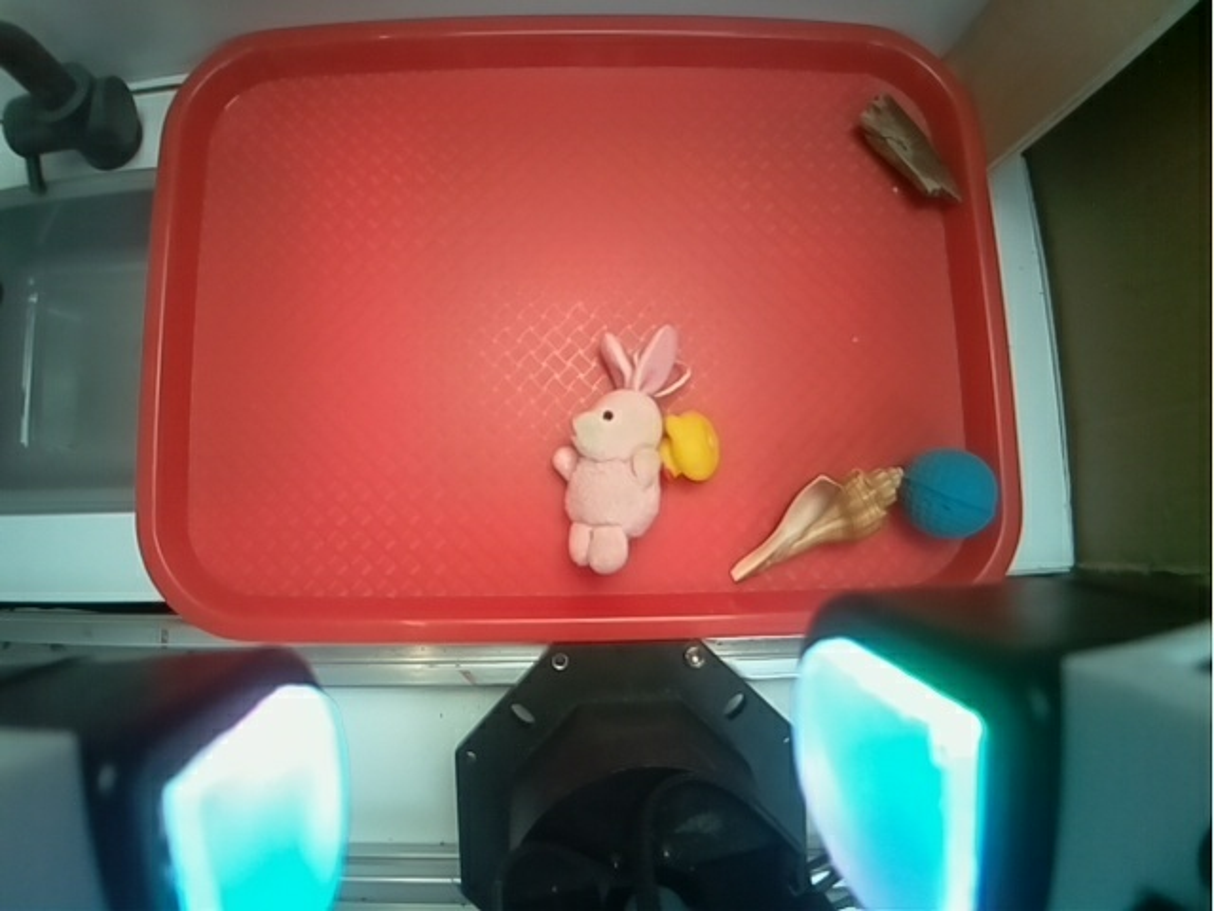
Q1. To check whether a tray fits between them, you run a ruler from the pink bunny toward the shell. Which way in the picture does it point, right or left?
A1. right

Q2. Sweeping sideways from the photo's centre, which direction gets you to the blue crocheted ball before you hit the edge, right or left?
A2. right

Q3. If a robot correctly reported which side of the pink bunny the shell is on, what did it report, right or left?
A3. right

